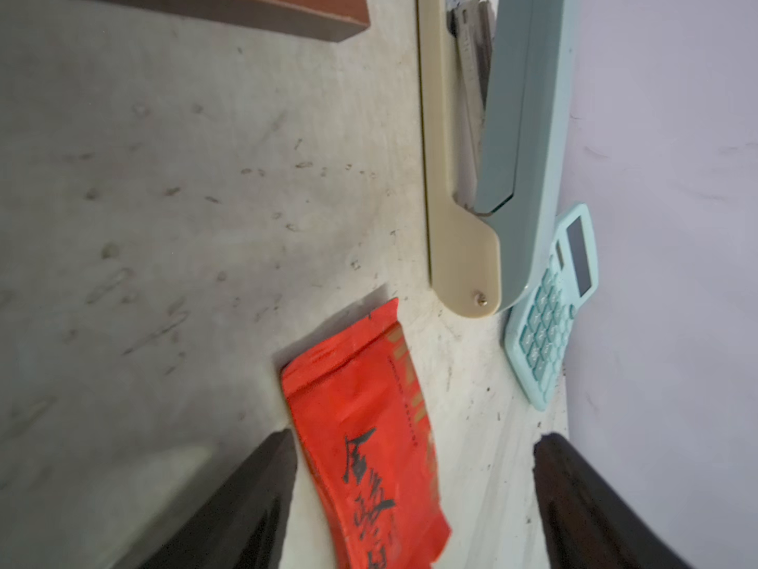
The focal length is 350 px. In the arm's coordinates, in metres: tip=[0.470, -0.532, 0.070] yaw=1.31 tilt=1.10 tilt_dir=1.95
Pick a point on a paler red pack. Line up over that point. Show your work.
Paler red pack: pixel (350, 385)
Spot straight below the gripper: (345, 431)
Gap right in the picture ≈ 0.003 m
Gap up in the picture ≈ 0.012 m
Picture right, in the arm's axes = (cos(yaw), sin(yaw)) = (cos(1.31), sin(1.31)) = (0.258, 0.966)
Picture up, in the arm's axes = (-sin(yaw), cos(yaw)) = (-0.966, 0.258)
Move = gap right × picture right + gap up × picture up = 0.003 × (0.258, 0.966) + 0.012 × (-0.966, 0.258) = (-0.011, 0.006) m
New position = tip + move = (0.470, -0.532) + (-0.011, 0.006) = (0.459, -0.526) m
Distance to move = √((-0.011)² + 0.006²) = 0.013 m
Lined up before the move (within 0.02 m)? 0.013 < 0.02, so yes
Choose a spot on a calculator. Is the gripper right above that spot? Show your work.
Calculator: pixel (538, 331)
Spot straight below the gripper: (345, 431)
Gap right in the picture ≈ 0.202 m
Gap up in the picture ≈ 0.010 m
Picture right, in the arm's axes = (cos(yaw), sin(yaw)) = (cos(1.31), sin(1.31)) = (0.258, 0.966)
Picture up, in the arm's axes = (-sin(yaw), cos(yaw)) = (-0.966, 0.258)
Move = gap right × picture right + gap up × picture up = 0.202 × (0.258, 0.966) + 0.010 × (-0.966, 0.258) = (0.042, 0.198) m
New position = tip + move = (0.470, -0.532) + (0.042, 0.198) = (0.512, -0.334) m
Distance to move = √(0.042² + 0.198²) = 0.202 m
Lined up (within 0.02 m)? 0.202 ≥ 0.02, so no
